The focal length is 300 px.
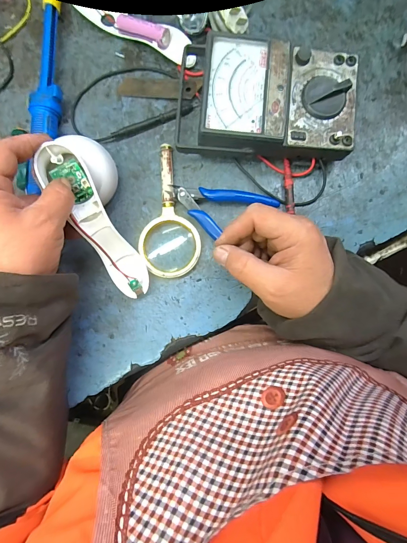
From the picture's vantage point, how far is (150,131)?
0.359 m

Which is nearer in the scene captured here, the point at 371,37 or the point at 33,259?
the point at 33,259

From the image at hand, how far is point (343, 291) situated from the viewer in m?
0.250

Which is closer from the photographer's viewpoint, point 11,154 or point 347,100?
point 11,154

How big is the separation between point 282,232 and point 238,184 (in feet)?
0.419

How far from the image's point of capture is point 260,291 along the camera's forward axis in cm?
25.4

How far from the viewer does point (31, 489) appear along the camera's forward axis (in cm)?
26.0

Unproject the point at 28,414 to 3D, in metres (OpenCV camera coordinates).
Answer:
(-0.139, 0.114, 0.240)

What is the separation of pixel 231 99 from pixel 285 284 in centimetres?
20.3

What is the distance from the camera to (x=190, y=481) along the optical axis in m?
0.178

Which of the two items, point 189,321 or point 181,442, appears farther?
point 189,321

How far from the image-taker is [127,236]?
34.6 cm

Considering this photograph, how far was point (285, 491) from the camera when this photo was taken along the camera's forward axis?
13.9 centimetres

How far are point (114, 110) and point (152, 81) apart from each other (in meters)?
0.057

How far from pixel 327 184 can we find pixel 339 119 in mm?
68

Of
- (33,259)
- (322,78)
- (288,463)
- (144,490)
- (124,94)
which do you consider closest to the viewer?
(288,463)

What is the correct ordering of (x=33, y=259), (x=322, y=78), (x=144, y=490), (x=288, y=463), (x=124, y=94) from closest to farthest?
(x=288, y=463) < (x=144, y=490) < (x=33, y=259) < (x=322, y=78) < (x=124, y=94)

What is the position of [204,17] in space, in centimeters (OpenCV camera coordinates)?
(0.1, -28.5, 33.8)

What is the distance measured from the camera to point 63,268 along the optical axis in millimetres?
343

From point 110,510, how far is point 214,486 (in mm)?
64

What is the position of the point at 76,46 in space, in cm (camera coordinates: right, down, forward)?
(-15.6, -27.5, 36.9)

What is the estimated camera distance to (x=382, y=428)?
17.2cm

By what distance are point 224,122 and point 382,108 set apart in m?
0.202
